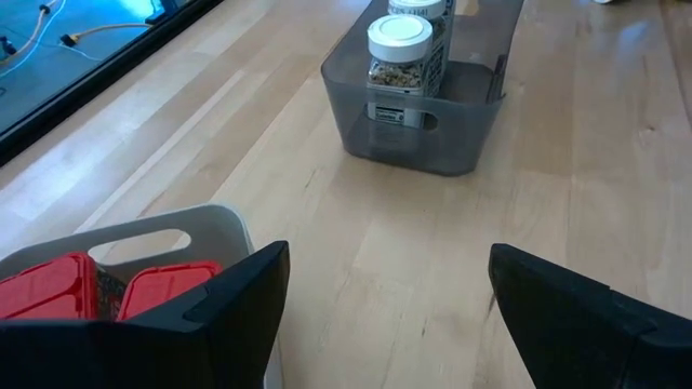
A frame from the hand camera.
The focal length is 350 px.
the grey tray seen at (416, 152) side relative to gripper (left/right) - right
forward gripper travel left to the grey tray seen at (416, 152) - 18.6cm
